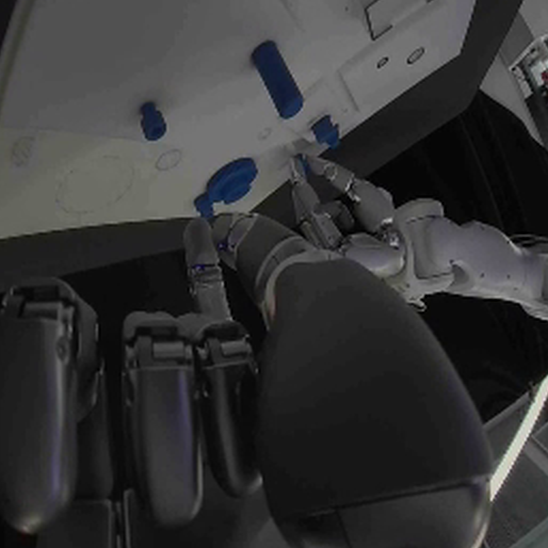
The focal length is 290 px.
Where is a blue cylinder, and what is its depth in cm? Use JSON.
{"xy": [278, 82], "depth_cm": 14.6}
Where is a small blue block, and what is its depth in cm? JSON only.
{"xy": [154, 126], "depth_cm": 13.9}
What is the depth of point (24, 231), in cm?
17.3
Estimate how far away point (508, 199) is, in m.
1.140
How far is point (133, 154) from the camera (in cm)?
18.6
